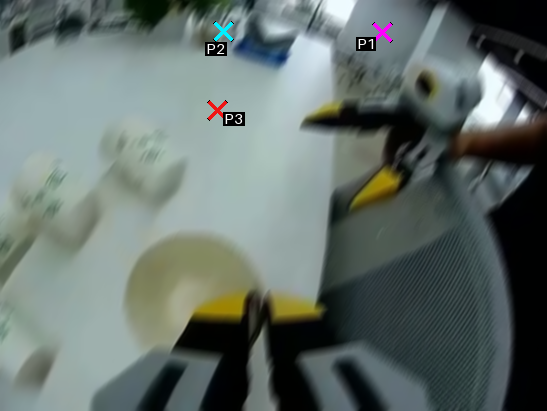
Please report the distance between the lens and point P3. approximately 36.8 centimetres
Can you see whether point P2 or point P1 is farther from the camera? point P1
